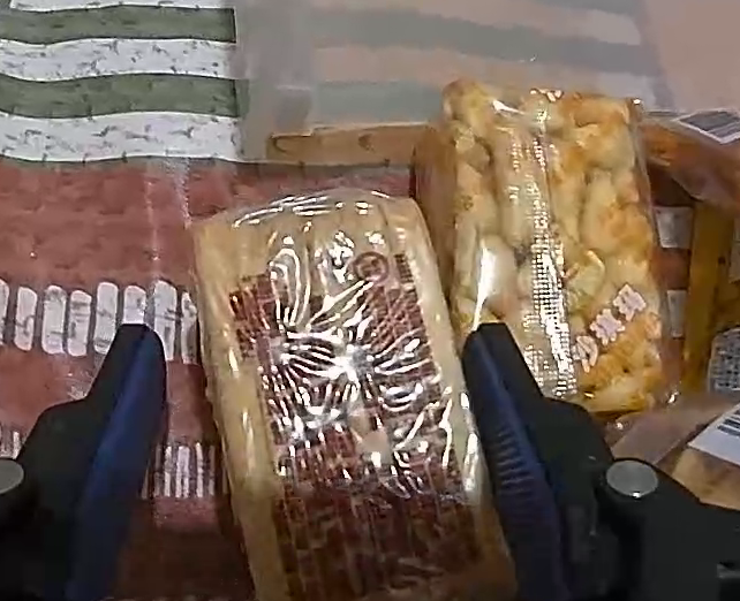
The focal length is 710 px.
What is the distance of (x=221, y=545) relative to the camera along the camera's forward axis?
14.2 centimetres

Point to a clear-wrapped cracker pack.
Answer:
[354,434]

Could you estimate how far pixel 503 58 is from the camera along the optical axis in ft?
0.56

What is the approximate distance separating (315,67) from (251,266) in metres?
0.07

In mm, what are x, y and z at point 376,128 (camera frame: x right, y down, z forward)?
(2, -43, 174)

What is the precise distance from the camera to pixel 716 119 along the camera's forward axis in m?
0.17

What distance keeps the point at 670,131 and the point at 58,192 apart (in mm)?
157

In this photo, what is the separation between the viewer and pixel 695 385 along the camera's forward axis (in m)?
0.16

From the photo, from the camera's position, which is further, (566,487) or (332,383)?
(332,383)

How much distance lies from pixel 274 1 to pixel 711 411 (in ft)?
0.39

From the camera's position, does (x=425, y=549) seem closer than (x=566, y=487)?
No

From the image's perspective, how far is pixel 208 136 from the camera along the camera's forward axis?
16.6 centimetres

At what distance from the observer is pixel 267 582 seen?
0.10m

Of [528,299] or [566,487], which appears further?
[528,299]

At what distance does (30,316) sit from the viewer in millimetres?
143

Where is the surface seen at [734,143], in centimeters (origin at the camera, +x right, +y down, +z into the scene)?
(9.2, -3.5, 15.8)

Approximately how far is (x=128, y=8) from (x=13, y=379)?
0.10 metres

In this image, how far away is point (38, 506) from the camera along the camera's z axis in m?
0.08

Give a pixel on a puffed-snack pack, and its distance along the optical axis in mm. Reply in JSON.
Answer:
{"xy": [556, 250], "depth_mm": 138}
